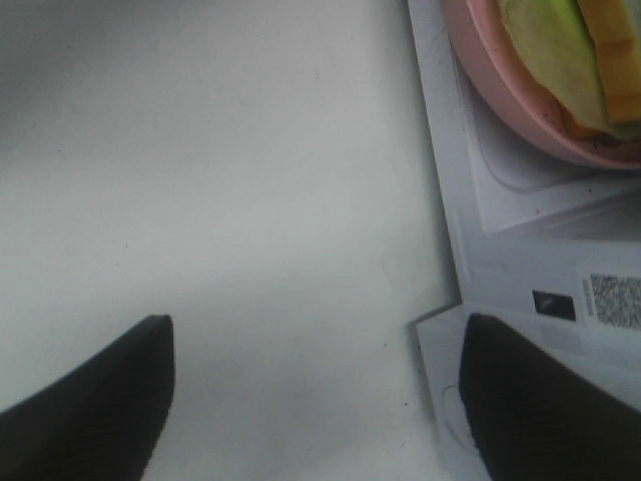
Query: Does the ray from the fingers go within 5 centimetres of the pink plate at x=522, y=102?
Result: No
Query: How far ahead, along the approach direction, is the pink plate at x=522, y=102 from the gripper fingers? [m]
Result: 0.13 metres
